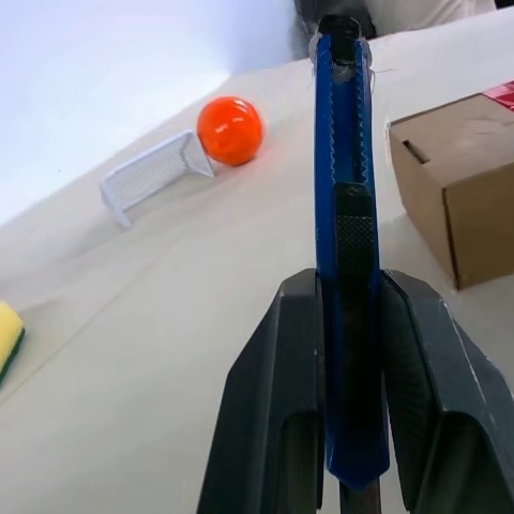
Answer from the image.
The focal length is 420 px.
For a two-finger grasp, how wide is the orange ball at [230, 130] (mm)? 66 millimetres
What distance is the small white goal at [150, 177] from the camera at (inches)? 16.9 inches
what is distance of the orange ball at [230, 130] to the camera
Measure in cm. 42.4 centimetres
